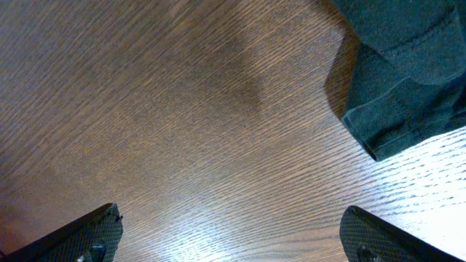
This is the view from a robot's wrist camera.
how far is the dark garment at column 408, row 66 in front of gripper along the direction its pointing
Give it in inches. around 1.1 inches
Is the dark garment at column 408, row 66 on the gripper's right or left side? right
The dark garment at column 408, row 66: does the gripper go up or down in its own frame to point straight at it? up
